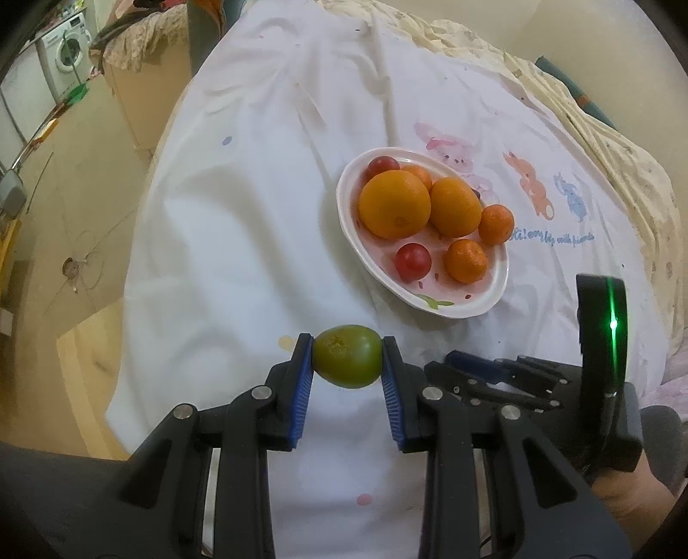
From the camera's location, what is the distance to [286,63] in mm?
292

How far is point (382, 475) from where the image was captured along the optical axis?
14.8 cm

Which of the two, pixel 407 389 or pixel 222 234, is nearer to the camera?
pixel 407 389

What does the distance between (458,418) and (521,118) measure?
717 millimetres

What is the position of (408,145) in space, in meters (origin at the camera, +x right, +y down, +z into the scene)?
(0.081, -0.166, 0.302)

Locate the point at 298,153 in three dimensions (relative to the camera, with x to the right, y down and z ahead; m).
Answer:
(-0.046, -0.121, 0.239)

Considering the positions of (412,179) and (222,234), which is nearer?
(222,234)

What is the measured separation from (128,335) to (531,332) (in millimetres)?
384

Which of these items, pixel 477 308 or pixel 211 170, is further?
pixel 477 308

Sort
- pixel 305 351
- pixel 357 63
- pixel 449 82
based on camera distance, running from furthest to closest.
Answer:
pixel 449 82 > pixel 357 63 > pixel 305 351

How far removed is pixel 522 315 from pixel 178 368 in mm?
318

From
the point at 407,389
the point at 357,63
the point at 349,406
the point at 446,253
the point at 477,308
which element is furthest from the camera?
the point at 357,63

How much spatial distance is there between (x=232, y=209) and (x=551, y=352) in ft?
1.189

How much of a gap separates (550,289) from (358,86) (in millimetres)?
391

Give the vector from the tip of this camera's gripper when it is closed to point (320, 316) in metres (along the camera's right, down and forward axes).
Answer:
(-0.017, -0.007, 0.053)

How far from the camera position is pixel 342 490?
5.17 inches

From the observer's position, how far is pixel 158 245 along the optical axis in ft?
0.578

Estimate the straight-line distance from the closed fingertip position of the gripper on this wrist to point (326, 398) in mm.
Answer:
61

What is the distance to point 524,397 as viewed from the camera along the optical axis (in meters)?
0.123

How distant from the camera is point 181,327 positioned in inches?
5.93

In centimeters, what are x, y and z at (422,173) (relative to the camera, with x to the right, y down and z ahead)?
(7.8, -10.4, 24.6)

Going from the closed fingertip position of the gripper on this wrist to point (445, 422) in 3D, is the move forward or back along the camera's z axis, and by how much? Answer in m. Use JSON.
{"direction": "back", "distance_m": 0.066}

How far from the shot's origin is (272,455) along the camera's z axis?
5.24 inches

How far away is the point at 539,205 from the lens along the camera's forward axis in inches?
13.34

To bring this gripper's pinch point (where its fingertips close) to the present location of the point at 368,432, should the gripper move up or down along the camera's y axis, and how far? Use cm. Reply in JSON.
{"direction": "down", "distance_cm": 7.6}

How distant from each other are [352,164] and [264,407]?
0.225 m

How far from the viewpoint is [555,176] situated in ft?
1.290
